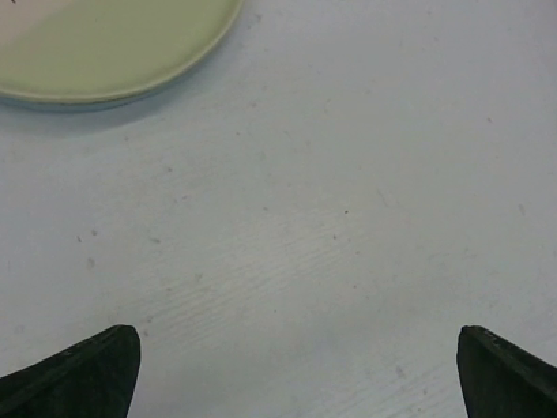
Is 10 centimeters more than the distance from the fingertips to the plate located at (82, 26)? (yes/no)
no
